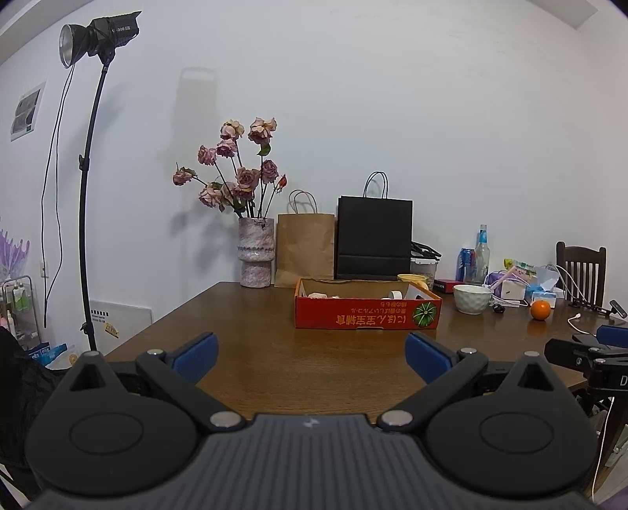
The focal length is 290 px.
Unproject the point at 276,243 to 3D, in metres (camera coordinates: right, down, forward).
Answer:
(-0.134, -0.066, 1.070)

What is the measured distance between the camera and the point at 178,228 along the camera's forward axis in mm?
1099

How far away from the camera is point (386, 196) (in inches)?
41.98

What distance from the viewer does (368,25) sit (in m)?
0.970

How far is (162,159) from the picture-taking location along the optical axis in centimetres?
106.3

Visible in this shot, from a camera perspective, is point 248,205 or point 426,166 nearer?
point 248,205

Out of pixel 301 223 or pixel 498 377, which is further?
pixel 301 223

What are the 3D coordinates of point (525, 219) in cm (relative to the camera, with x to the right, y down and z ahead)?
(95.8, -18.9, 105.8)

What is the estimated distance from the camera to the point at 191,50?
0.995 meters

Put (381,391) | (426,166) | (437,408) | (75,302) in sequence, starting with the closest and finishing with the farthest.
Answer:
(437,408), (381,391), (426,166), (75,302)

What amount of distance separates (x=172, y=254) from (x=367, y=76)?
1081 mm

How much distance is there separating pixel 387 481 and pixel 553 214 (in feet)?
5.090

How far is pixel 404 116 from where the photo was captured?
1023mm

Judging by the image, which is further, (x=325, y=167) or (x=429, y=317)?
(x=325, y=167)

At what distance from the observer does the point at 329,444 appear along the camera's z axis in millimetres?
52

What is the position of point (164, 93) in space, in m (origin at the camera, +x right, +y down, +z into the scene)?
(-0.658, -0.744, 1.024)

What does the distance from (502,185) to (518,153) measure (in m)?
0.198

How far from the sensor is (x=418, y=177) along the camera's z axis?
105.3 centimetres

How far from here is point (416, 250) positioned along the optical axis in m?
0.994

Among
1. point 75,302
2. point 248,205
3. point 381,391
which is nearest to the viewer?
point 381,391

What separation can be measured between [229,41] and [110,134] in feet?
2.281

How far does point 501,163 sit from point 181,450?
1.379m

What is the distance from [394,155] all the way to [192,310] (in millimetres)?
886
